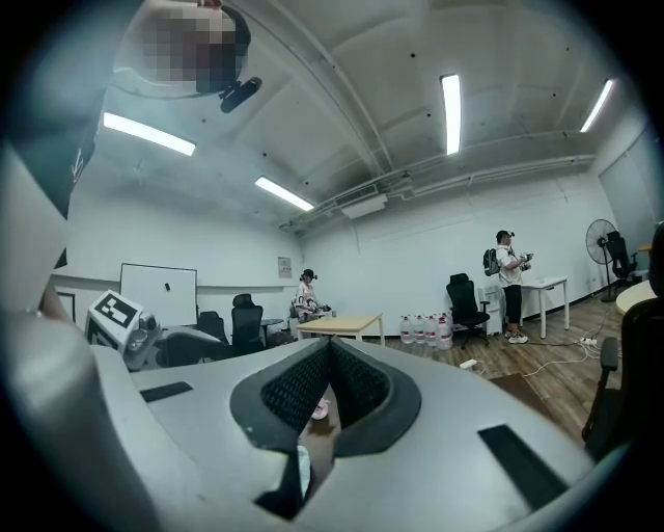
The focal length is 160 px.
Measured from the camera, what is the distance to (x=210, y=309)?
2.420m

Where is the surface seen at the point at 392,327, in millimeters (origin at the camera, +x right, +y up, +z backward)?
(1300, -1378, -3070)

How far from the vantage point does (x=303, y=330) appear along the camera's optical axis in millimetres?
2027

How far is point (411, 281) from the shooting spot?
2.983 metres

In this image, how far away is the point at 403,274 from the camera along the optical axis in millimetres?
3095

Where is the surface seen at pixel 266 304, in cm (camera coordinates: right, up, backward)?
(-152.6, -98.2, -344.5)

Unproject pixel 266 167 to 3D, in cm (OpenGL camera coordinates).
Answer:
(-118.9, 173.1, -248.4)

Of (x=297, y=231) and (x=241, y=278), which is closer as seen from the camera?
(x=241, y=278)

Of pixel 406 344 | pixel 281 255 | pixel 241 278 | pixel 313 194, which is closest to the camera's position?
pixel 406 344

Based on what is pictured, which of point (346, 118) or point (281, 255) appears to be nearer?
point (346, 118)

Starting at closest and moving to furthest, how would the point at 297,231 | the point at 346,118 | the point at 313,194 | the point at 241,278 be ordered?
the point at 346,118 → the point at 241,278 → the point at 313,194 → the point at 297,231

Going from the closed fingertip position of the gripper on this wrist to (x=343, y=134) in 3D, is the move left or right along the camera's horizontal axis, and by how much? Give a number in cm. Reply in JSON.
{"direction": "right", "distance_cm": 19.8}

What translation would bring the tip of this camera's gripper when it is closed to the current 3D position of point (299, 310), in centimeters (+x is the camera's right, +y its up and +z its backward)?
(-56.9, -79.3, -260.7)

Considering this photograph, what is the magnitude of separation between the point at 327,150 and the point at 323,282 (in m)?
3.068

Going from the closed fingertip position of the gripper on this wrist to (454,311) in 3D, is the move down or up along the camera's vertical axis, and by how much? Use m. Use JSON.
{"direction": "down", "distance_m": 0.739}

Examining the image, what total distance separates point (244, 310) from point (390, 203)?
362.3cm

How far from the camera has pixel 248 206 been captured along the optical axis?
320.6 centimetres

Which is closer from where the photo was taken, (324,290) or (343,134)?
(343,134)

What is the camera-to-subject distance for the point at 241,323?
1.998 meters

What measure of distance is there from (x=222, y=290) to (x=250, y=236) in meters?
1.358

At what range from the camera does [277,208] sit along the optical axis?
3.711 m

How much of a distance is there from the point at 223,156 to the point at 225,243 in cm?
165.3

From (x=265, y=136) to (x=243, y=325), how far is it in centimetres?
282.6

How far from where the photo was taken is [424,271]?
2854 mm

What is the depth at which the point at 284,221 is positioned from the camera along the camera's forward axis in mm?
4036

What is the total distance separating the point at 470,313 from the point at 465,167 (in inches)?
111.65

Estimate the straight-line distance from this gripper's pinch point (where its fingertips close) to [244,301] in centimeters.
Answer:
237.0
